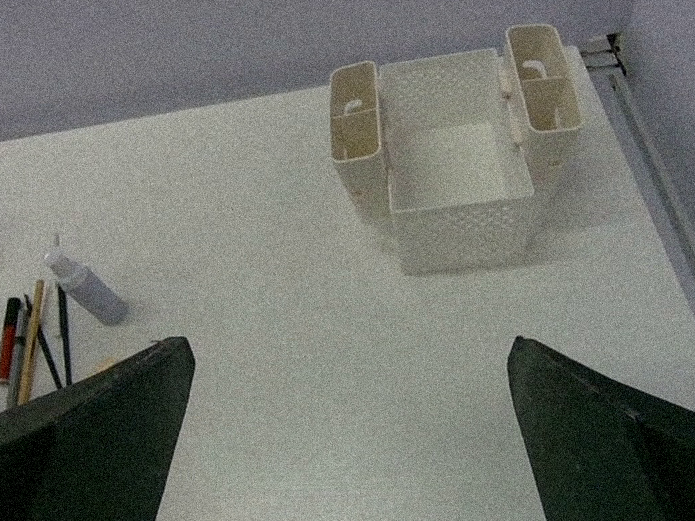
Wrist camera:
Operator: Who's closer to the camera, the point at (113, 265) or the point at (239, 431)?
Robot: point at (239, 431)
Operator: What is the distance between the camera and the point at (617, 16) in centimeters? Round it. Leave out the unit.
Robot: 67
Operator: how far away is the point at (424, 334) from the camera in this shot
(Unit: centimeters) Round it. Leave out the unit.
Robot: 49
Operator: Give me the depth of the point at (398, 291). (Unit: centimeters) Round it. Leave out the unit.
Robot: 52
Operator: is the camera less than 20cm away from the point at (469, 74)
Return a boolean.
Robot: False
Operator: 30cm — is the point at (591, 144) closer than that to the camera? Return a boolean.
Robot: False
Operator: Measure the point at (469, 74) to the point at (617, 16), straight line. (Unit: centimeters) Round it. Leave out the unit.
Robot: 26
